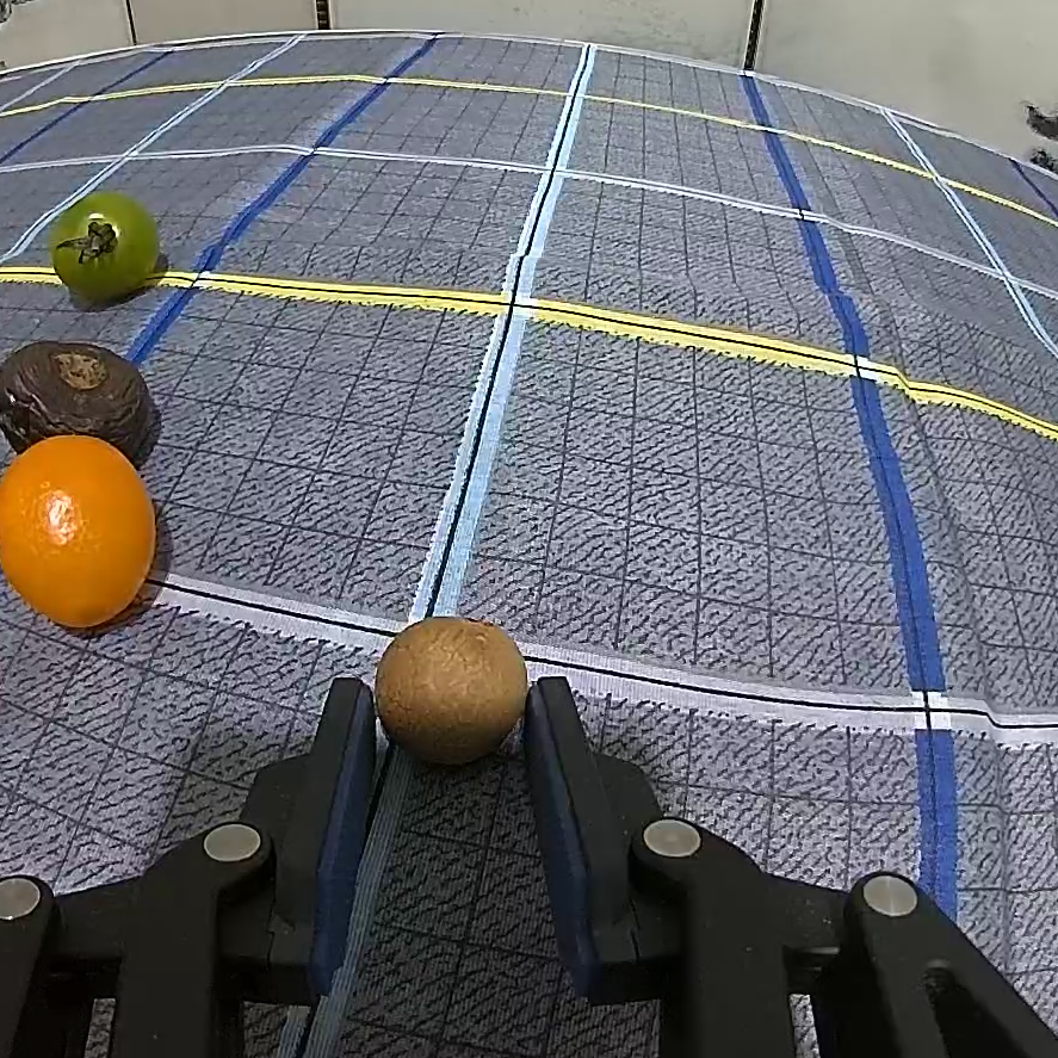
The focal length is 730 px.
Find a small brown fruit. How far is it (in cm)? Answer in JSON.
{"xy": [453, 681], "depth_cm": 10.9}
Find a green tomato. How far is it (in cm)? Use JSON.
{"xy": [103, 240], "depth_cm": 19.9}
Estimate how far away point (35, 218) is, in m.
0.271
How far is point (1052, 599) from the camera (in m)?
0.138
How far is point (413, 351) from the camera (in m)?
0.196
